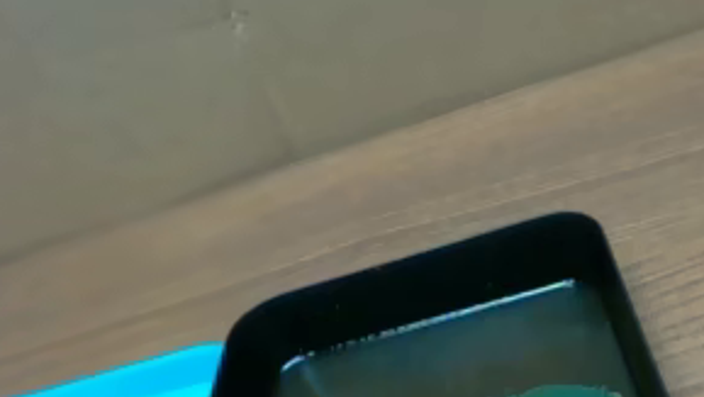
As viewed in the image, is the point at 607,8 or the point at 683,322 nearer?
the point at 683,322

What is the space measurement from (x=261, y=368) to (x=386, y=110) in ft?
0.978

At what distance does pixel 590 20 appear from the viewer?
0.596 meters

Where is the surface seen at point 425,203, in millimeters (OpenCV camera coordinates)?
(48, 3, 517)

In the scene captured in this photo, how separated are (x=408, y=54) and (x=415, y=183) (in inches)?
4.92

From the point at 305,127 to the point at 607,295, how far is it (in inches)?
14.03

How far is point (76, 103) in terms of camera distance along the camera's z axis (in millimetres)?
646

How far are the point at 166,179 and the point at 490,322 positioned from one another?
14.97 inches

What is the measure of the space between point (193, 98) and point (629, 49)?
1.133 feet

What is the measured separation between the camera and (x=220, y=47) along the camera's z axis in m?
0.621

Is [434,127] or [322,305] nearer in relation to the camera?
[322,305]

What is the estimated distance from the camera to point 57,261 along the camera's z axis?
26.52 inches

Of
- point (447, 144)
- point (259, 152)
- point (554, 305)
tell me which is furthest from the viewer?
point (259, 152)

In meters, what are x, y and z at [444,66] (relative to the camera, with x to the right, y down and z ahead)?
(0.073, -0.103, 0.622)

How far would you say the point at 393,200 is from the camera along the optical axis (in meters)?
0.537

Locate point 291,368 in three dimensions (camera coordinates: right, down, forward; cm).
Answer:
(-3.1, 8.8, 41.1)

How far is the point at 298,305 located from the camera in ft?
1.315

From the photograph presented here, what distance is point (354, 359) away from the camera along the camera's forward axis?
15.69 inches

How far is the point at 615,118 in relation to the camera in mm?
514

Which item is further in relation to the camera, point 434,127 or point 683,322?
point 434,127

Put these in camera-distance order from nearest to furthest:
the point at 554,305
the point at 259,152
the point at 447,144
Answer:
1. the point at 554,305
2. the point at 447,144
3. the point at 259,152

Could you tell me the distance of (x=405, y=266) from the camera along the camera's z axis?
1.267ft

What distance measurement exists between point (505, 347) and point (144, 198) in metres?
0.415
